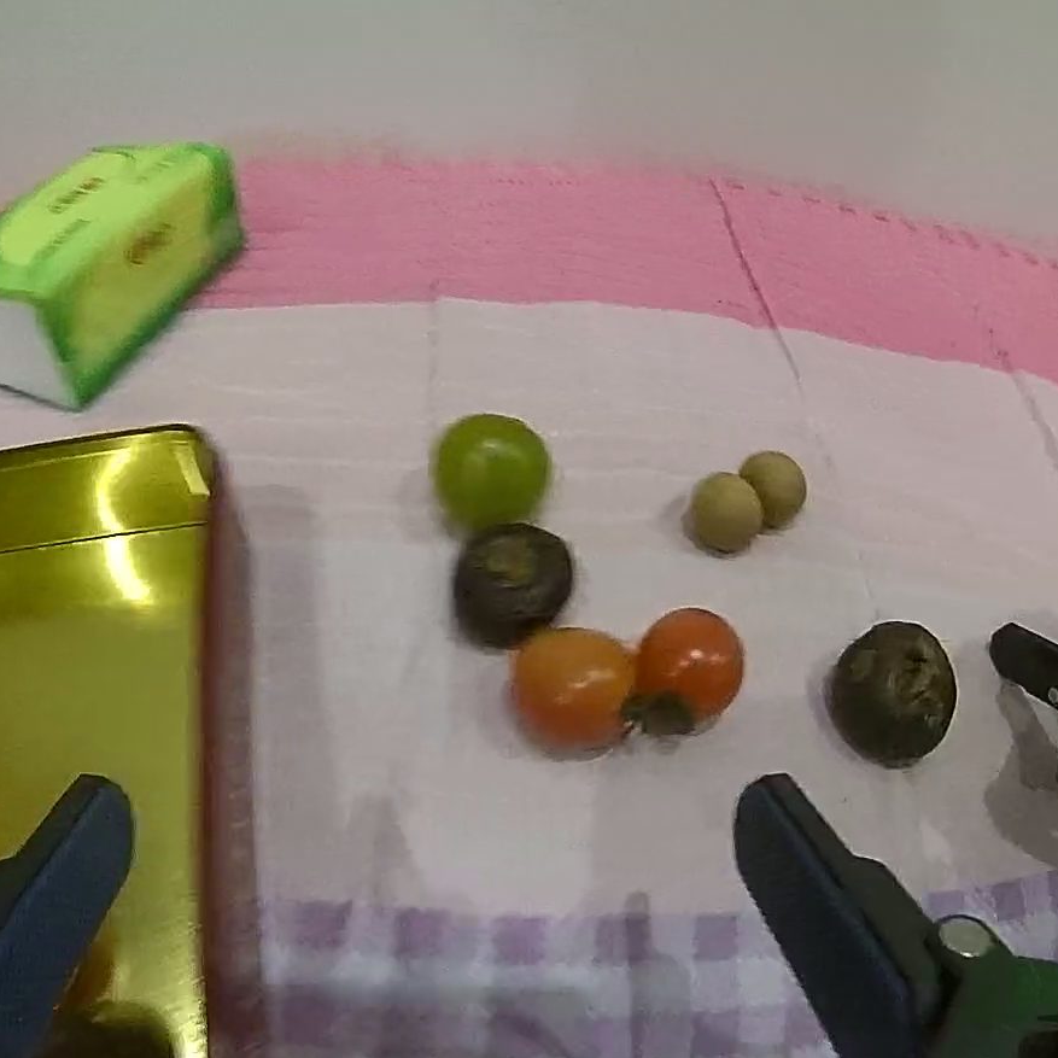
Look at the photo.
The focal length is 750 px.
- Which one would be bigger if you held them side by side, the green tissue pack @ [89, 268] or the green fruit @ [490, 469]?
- The green tissue pack
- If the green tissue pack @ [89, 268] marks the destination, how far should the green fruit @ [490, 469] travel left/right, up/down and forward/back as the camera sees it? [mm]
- 153 mm to the left; 90 mm up; 37 mm forward
